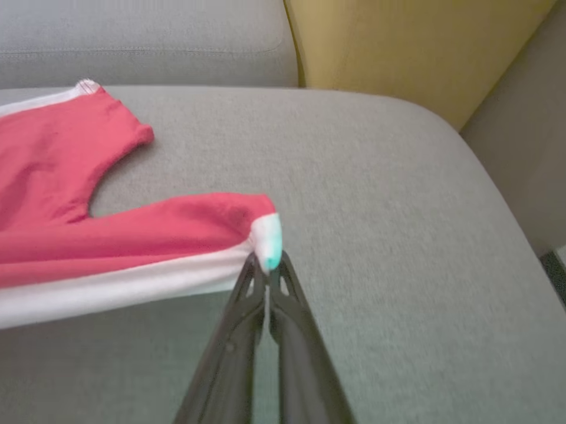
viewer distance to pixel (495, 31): 0.449 metres
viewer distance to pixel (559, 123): 0.428 metres
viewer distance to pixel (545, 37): 0.439 metres
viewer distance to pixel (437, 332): 0.213 metres
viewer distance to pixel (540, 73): 0.450 metres
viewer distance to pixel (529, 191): 0.477 metres
